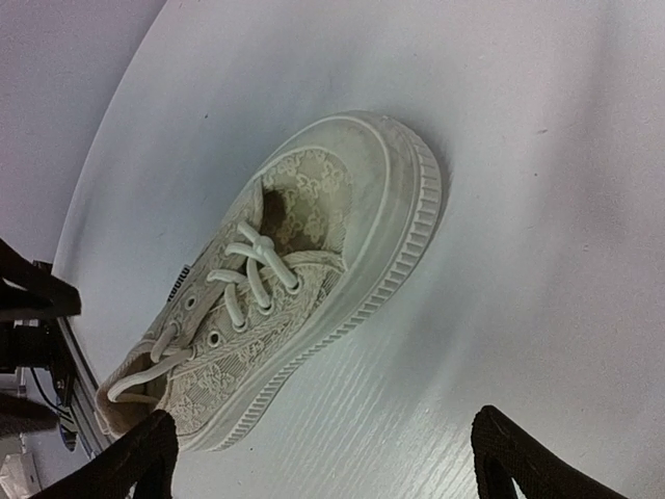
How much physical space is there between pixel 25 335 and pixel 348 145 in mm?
513

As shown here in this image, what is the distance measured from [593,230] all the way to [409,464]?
14.6 centimetres

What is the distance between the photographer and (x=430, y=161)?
0.523 ft

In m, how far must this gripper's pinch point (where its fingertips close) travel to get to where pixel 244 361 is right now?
0.075

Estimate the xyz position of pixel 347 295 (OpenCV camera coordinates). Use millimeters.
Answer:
(10, 20, 155)

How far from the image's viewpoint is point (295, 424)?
7.85 inches

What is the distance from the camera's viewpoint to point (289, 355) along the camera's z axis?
6.57 inches

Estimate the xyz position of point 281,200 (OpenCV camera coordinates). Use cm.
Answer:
(-2.2, -2.5, 17.4)

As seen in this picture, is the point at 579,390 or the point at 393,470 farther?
the point at 393,470

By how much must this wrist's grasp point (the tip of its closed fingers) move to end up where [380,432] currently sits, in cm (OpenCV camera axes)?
(2.7, 4.5, 7.7)

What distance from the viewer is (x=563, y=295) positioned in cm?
13.7

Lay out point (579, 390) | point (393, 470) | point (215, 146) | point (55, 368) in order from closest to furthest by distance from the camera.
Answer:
1. point (579, 390)
2. point (393, 470)
3. point (215, 146)
4. point (55, 368)

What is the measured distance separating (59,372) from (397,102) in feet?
1.694

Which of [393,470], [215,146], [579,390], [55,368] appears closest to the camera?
[579,390]

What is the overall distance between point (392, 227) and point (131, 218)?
1.055 feet

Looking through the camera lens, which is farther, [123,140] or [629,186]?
[123,140]

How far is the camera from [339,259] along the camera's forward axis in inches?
5.92

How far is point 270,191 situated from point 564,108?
16.1 centimetres

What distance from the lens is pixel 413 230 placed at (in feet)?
0.511

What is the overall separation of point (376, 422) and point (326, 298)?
77mm

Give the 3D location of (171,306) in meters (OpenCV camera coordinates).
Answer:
(-0.080, 0.029, 0.174)

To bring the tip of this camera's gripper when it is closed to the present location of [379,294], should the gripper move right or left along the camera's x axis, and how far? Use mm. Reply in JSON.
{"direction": "right", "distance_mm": 24}

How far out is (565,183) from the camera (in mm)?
143

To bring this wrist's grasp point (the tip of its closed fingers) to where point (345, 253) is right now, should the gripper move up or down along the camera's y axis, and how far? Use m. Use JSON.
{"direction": "up", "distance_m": 0.050}

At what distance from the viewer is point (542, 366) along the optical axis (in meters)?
0.136

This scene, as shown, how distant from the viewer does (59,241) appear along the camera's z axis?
0.523 m

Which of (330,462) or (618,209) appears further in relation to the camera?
(330,462)
